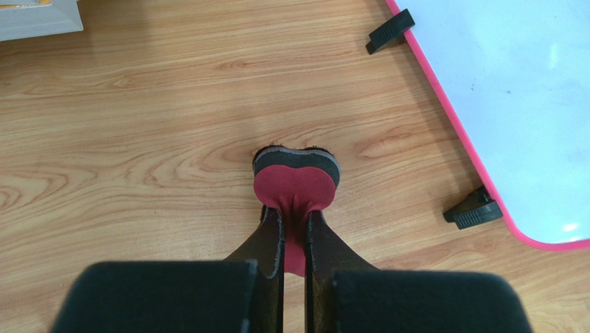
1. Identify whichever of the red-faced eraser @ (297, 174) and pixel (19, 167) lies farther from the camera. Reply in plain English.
That would be pixel (19, 167).
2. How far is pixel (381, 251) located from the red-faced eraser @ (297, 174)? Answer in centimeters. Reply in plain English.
approx 14.5 centimeters
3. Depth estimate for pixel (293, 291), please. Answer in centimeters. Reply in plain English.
Around 21.9 centimeters.
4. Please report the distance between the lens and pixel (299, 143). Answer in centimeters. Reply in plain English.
Around 22.8 centimeters.
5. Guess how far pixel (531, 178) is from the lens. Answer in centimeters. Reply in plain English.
It's about 20.9 centimeters away.
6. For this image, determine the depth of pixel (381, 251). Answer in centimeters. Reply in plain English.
Around 23.2 centimeters.
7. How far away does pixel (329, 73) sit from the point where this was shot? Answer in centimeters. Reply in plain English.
About 23.5 centimeters from the camera.
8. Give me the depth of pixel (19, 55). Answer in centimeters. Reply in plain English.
The camera is 20.1 centimeters from pixel (19, 55).
